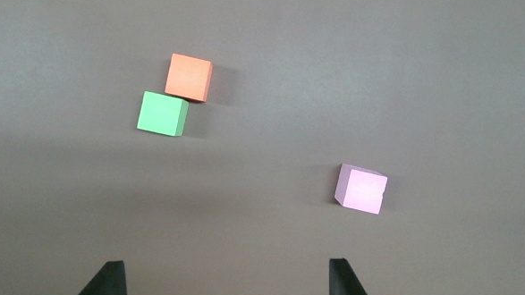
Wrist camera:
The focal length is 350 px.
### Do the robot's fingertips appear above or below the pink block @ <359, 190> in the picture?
below

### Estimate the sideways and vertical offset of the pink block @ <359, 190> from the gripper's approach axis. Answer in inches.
right 7.3 in, down 2.7 in

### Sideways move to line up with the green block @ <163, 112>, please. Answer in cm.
left 12.4 cm

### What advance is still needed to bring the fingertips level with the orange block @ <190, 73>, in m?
0.389 m

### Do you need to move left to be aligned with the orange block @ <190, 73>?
yes

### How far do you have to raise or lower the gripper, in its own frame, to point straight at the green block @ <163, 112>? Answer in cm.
up 5.6 cm

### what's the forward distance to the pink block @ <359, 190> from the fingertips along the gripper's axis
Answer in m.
0.377 m

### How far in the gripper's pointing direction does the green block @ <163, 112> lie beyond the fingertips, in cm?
38.9 cm

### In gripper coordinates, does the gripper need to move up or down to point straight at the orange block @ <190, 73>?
up

